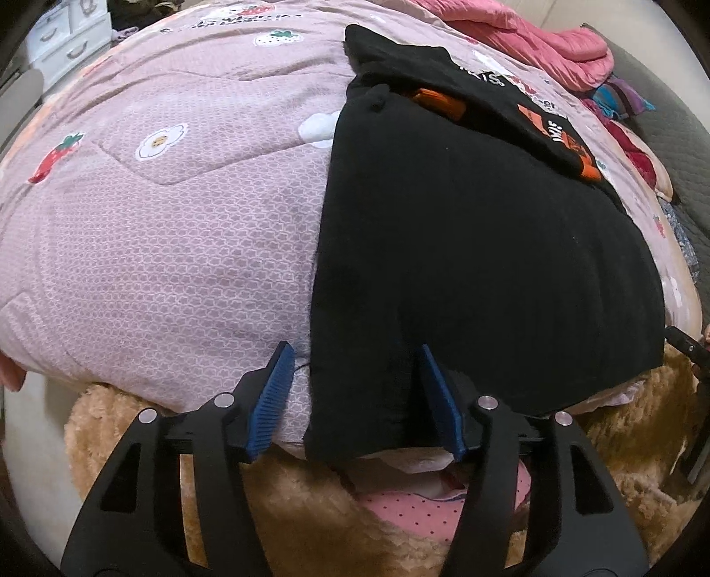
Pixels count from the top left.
Q1. Work out how far the pink quilt @ (177, 221) is from the camera's viewpoint. Round it.
A1. 11 centimeters

Q2. Work out how far the surface at (326, 104) is from the camera's viewpoint. Round it.
A2. 16 centimeters

Q3. Work out how far the surface at (314, 386) is from the camera's viewpoint. Round it.
A3. 10 centimeters

Q4. Work out how far the pink dotted cloth @ (412, 510) is from the camera's viewpoint. Round it.
A4. 25 centimeters

Q5. Work out how far the surface at (277, 151) is from the camera's viewpoint. Round it.
A5. 13 centimeters

Q6. Work out how far the fuzzy tan blanket @ (310, 510) is from the camera's viewpoint. Round it.
A6. 13 centimeters

